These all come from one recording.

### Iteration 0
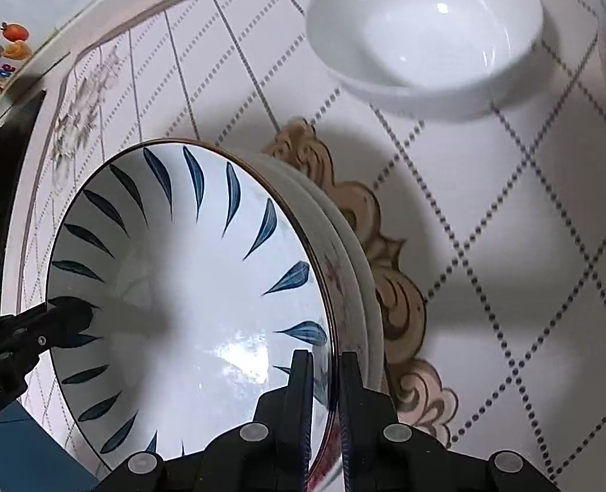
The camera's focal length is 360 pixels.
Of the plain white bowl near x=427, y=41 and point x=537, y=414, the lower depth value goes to point x=537, y=414.
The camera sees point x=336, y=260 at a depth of 0.130 m.
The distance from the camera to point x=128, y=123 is 0.298 m.

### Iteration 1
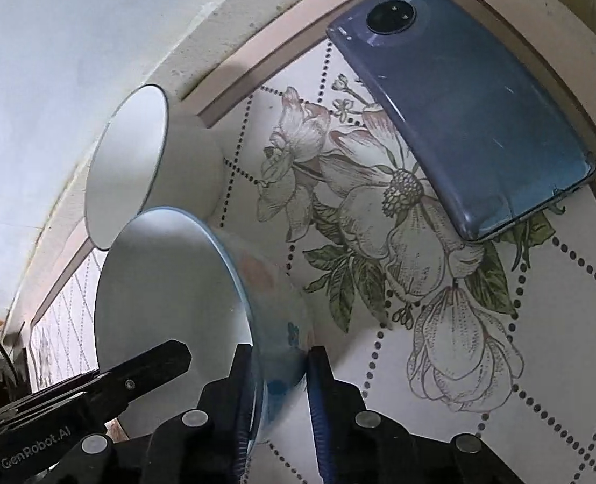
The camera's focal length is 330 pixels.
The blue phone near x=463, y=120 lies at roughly 0.126 m from the camera.
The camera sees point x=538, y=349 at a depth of 0.101 m.
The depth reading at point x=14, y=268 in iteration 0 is 0.396 m.
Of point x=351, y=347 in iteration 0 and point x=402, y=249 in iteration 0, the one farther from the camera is point x=402, y=249 in iteration 0.
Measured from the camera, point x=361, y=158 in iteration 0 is 0.189 m away.
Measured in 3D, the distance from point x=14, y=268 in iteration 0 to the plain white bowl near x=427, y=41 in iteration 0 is 0.554 m.
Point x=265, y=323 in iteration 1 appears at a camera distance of 0.100 m.
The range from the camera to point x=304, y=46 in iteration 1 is 0.190 m.
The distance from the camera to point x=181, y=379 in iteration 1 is 0.165 m.
